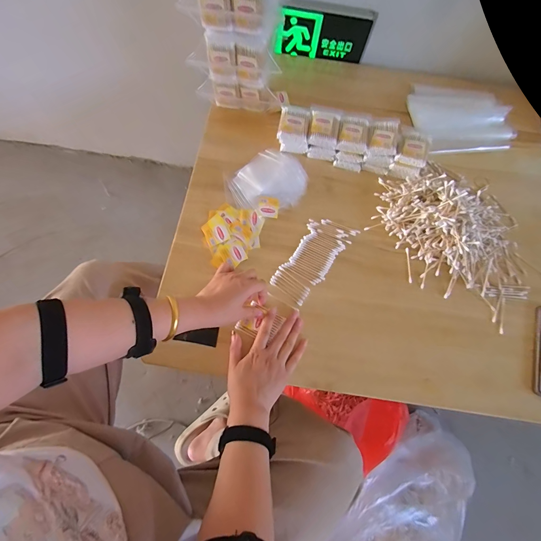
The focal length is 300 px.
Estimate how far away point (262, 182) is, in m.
0.618
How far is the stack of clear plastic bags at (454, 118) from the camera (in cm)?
68.7
